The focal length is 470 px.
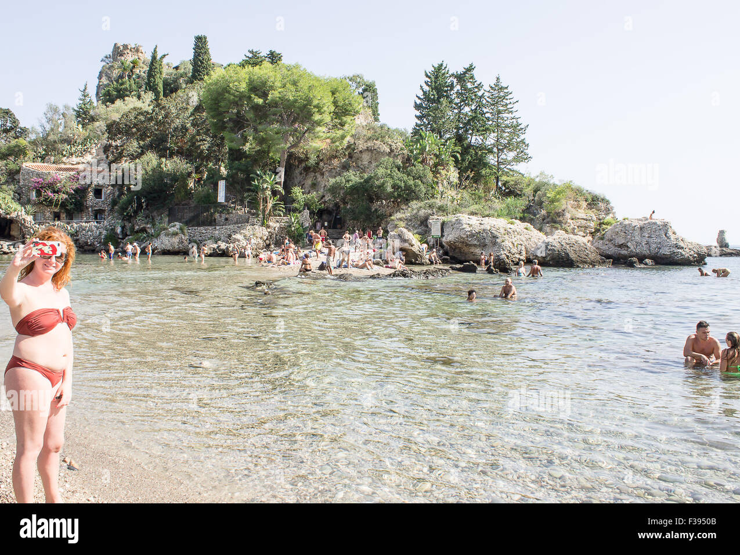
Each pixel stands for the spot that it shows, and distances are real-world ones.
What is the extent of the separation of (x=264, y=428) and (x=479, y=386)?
124 inches

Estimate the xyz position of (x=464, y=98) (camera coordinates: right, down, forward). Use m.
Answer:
(10.07, -19.18, 50.45)

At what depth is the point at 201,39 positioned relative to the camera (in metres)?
60.8

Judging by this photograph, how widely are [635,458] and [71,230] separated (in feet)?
157

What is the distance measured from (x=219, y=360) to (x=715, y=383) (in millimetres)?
7745

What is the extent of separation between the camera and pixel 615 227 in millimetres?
36835

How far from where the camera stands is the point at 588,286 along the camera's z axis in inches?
835

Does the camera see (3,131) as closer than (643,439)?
No

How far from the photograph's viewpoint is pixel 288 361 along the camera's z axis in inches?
308

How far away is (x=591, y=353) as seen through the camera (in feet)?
29.4

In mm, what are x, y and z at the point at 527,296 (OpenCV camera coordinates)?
(5824, 718, 17385)

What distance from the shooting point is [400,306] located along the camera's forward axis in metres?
14.3

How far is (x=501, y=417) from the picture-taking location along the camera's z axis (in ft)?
18.1

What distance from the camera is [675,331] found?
1133 centimetres

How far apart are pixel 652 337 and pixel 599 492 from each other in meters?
8.13

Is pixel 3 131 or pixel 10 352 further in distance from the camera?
pixel 3 131

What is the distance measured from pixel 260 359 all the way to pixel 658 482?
5.82m

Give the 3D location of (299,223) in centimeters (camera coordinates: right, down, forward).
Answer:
(-601, -460, 3988)

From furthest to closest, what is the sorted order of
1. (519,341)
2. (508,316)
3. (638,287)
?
(638,287) → (508,316) → (519,341)

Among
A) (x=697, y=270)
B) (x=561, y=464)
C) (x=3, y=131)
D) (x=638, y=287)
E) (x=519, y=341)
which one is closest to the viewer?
(x=561, y=464)

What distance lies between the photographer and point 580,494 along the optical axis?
3.88 metres

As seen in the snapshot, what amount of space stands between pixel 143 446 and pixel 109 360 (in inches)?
147

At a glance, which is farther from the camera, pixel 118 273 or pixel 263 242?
pixel 263 242
